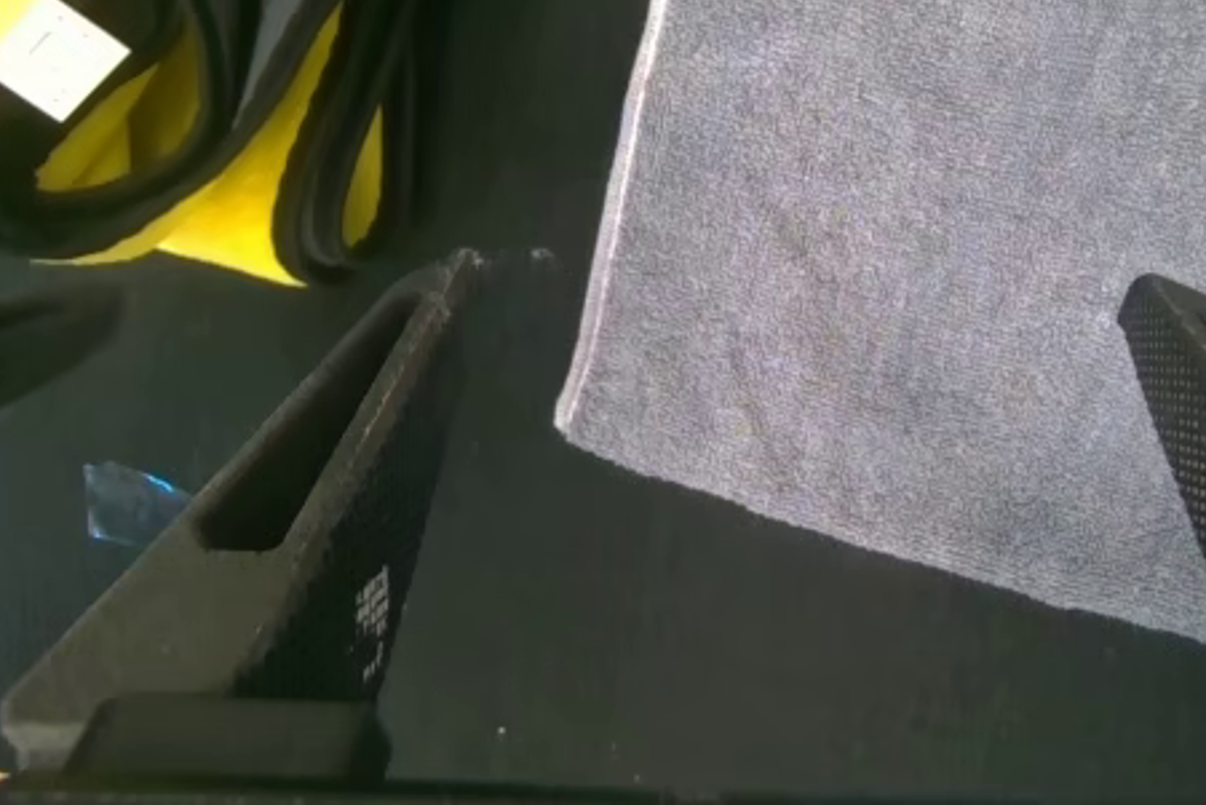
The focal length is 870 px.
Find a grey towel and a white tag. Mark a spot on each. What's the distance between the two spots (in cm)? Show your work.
Grey towel: at (1036, 70), depth ≈ 22.3 cm
White tag: at (54, 57), depth ≈ 20.4 cm
Difference in the image plane ≈ 24.0 cm
Depth difference = 22.3 - 20.4 = 1.9 cm
Distance = √(difference in the image plane² + depth difference²) = √(24.0² + 1.9²) = 24.1 cm
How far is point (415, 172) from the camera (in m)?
0.274
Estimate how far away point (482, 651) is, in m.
0.311
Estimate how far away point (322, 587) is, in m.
0.077
